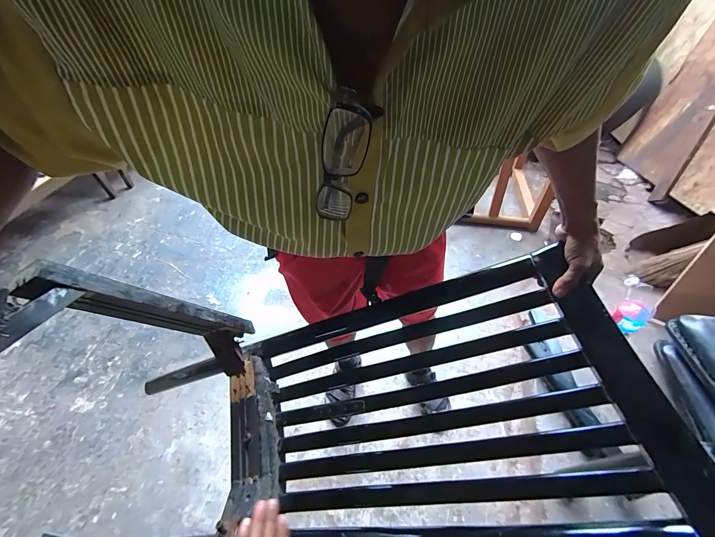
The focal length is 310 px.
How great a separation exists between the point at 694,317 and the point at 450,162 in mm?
1031

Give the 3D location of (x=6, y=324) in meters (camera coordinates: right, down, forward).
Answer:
(-0.342, 0.055, 0.299)

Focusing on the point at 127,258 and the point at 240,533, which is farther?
the point at 127,258

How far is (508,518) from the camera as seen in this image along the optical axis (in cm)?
79.7

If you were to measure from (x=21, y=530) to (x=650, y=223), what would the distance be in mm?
2677

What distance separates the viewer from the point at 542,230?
63.73 inches

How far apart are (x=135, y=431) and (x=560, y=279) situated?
4.122 ft

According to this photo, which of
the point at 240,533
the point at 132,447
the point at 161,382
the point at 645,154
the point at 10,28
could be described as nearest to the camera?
the point at 10,28

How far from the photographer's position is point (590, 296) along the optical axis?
471mm

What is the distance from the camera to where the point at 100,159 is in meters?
0.241

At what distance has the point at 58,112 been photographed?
0.197m

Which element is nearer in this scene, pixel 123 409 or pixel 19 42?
pixel 19 42

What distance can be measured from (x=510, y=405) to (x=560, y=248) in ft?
0.855

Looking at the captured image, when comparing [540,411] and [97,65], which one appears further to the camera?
[540,411]

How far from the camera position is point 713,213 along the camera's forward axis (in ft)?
3.849

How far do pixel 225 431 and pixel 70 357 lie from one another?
71.6cm

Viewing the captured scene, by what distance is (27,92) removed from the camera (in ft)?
0.631

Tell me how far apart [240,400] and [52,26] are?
57.4 centimetres

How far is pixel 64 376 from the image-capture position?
3.632 feet

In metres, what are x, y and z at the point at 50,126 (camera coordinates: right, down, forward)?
(-0.206, -0.095, 0.206)

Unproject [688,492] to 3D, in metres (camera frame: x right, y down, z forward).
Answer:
(0.369, 0.250, 0.341)

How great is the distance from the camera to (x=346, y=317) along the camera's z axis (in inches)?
23.98

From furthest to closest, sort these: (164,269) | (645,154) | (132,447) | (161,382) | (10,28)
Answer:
(645,154), (164,269), (132,447), (161,382), (10,28)
